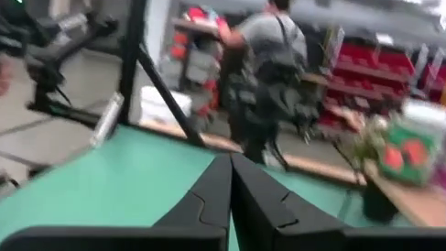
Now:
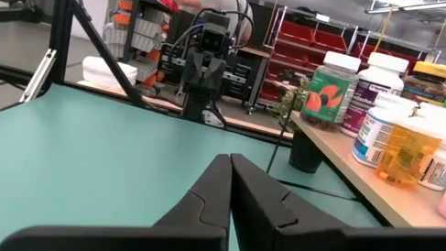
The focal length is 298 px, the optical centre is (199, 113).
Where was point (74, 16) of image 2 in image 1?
[138, 61]
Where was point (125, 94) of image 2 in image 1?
[184, 135]
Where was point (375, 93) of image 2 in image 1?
out of view
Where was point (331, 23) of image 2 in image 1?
[395, 45]
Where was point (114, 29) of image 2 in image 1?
[171, 62]
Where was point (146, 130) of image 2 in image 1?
hidden
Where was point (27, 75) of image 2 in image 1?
[98, 118]
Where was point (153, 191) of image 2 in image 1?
hidden
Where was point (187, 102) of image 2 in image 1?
[246, 141]
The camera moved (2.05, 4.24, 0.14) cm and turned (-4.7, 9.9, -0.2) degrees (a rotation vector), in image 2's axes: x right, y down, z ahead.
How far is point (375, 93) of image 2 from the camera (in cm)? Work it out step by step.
Match in image 1: out of view, so can't triangulate
Depth ≈ 43.1 cm
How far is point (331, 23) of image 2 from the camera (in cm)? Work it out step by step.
Match in image 1: (395, 45)
Lens distortion: small
With the camera's turn undone = (395, 45) rotated by (4.7, -9.9, 0.2) degrees = (332, 27)
Shift in y = 27 − 23 = 4 px, too small to triangulate
Depth ≈ 435.9 cm
